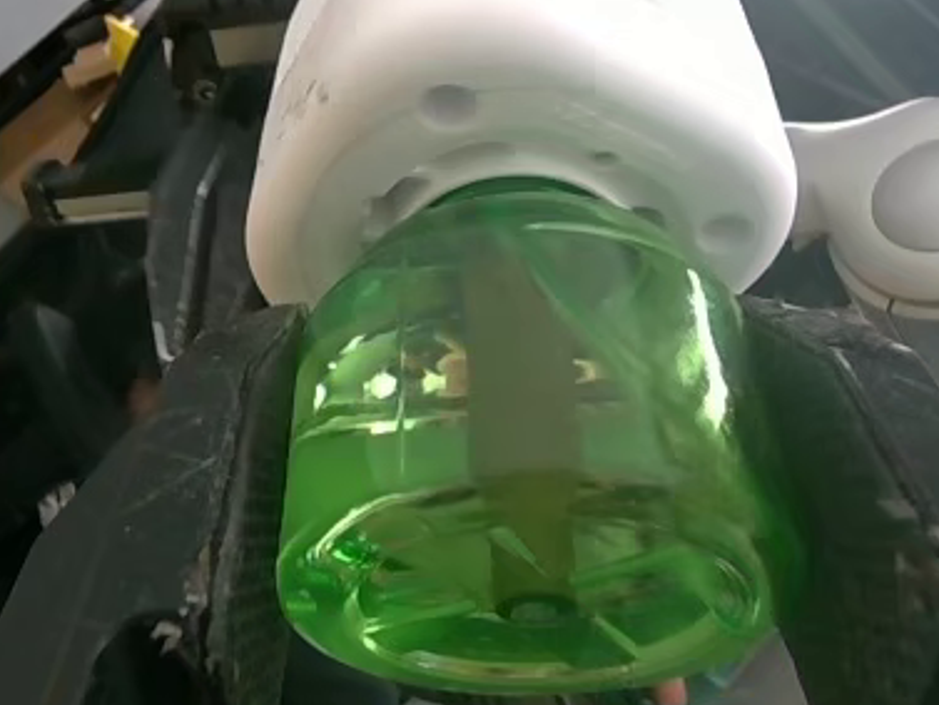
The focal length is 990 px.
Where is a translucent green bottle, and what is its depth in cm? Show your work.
Pixel: (526, 509)
Opposite edges: (292, 437), (758, 437)
Span in pixels = 758 - 292 = 466 px
True span ~ 3.8 cm
Depth = focal length * true span / span in pixels = 990 * 3.8 / 466 = 8.1 cm
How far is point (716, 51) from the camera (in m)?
0.098
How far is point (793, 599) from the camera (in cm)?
7.8
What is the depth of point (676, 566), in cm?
7.7
